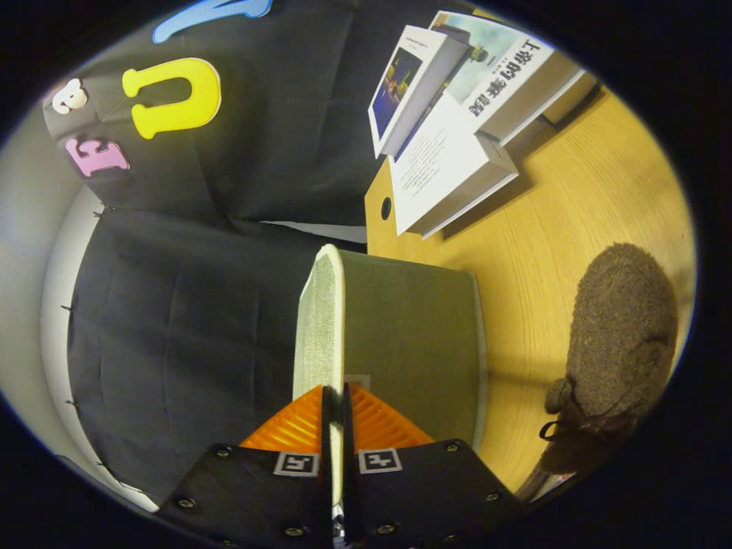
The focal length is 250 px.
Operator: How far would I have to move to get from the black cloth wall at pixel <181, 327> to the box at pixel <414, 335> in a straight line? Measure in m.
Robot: 0.944 m
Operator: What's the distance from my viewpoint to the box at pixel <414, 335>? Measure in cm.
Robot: 19.8 cm
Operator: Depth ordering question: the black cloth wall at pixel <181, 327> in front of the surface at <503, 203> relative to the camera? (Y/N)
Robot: N
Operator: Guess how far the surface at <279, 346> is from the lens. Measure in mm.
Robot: 846 mm
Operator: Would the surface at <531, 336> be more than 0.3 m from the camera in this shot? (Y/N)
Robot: N
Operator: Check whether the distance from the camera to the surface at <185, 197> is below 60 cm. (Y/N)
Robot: N
